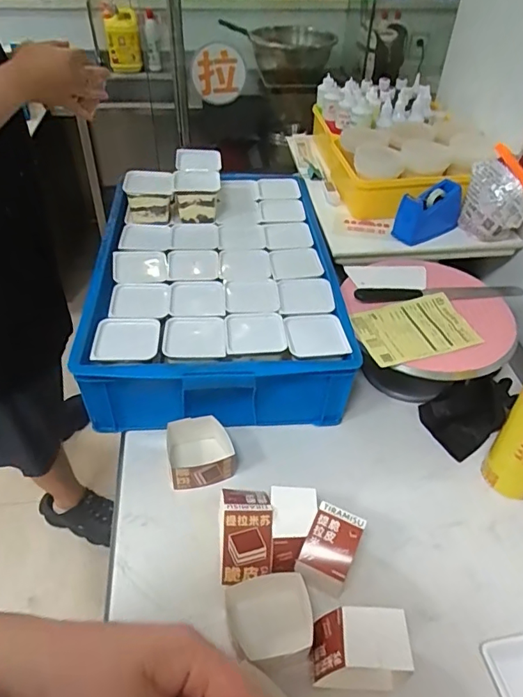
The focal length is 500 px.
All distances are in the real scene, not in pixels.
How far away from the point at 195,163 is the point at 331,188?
30.5 cm

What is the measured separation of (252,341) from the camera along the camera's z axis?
29.23 inches

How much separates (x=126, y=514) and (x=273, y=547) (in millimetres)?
223

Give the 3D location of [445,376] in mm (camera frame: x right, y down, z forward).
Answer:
(283, 44, 766)

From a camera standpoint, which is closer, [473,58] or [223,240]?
[223,240]

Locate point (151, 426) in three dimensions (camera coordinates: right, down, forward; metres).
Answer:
(-0.171, 0.121, 0.774)

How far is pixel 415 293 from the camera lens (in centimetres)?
85.2

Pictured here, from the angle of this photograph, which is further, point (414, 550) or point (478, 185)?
point (478, 185)

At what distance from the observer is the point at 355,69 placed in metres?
2.14

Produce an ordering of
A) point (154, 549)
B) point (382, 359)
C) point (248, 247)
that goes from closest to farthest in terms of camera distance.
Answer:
point (154, 549), point (382, 359), point (248, 247)

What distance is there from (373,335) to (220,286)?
268 mm

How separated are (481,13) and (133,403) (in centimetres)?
113.4

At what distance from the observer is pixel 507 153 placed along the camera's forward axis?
0.90 meters

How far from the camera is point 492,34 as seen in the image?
1118 mm

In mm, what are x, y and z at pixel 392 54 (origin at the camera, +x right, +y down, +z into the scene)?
(571, -1278, 2162)

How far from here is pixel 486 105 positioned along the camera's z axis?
1190mm

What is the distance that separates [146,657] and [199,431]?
535 millimetres

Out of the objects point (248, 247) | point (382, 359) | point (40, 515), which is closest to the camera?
point (382, 359)

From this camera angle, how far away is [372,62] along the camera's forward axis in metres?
2.12

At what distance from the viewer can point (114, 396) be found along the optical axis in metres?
0.72

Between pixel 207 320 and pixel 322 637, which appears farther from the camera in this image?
pixel 207 320

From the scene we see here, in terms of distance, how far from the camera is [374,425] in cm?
84.5

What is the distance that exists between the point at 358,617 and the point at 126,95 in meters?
2.56
